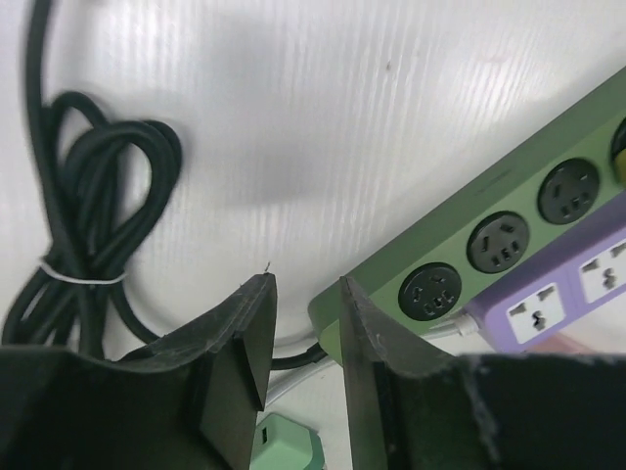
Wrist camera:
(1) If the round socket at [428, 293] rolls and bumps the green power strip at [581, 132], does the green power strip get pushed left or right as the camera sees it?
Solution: right
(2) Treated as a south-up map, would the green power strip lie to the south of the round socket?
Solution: yes
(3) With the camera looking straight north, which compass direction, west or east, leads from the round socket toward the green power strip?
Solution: east
